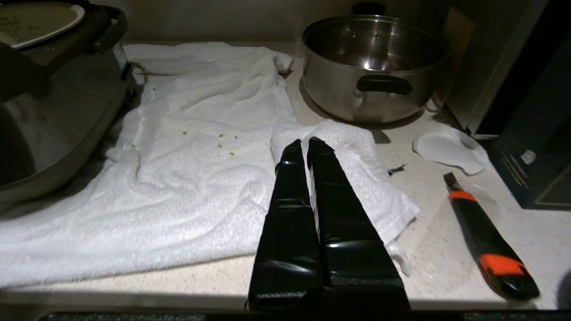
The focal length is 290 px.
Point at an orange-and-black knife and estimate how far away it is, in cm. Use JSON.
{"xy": [488, 241], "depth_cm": 33.2}
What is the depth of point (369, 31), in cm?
59.6
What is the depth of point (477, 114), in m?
0.441
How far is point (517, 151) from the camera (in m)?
0.409
